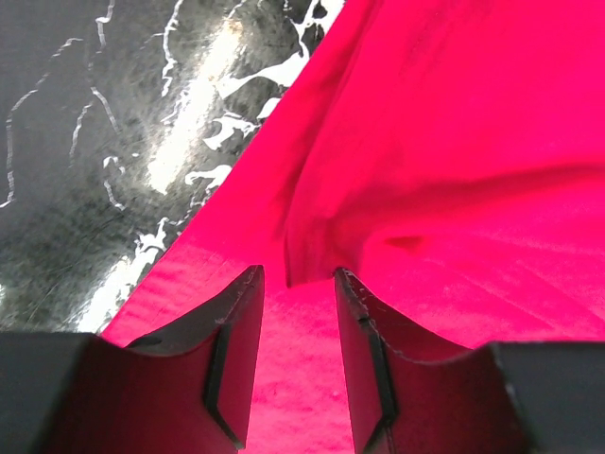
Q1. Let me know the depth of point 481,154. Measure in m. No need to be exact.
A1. 0.13m.

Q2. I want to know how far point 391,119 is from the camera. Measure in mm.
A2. 129mm.

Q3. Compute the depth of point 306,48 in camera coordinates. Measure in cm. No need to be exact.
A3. 12cm.

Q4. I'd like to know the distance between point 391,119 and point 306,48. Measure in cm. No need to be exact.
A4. 4cm.

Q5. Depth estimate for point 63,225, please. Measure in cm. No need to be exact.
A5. 16cm.

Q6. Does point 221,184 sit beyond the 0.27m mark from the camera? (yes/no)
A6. No.

